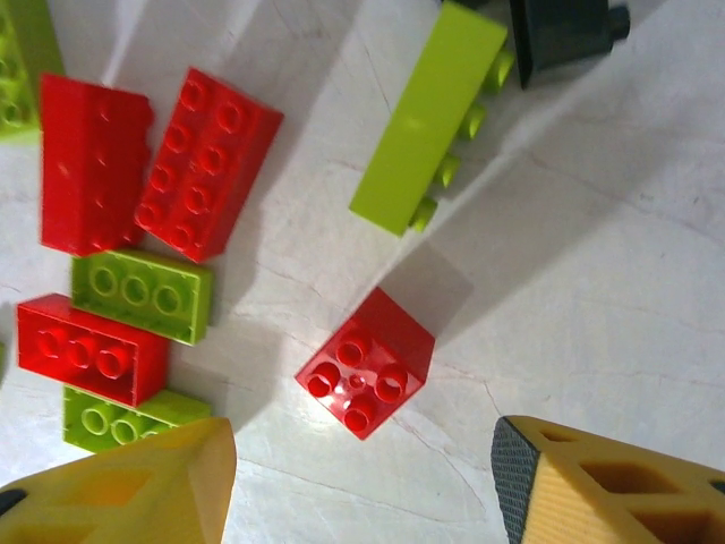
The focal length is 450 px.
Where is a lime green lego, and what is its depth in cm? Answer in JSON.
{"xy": [465, 62], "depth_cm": 12.1}
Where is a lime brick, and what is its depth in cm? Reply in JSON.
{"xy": [99, 424], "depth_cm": 20.3}
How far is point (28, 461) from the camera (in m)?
0.247
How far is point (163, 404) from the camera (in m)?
0.195
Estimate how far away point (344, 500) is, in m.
0.201
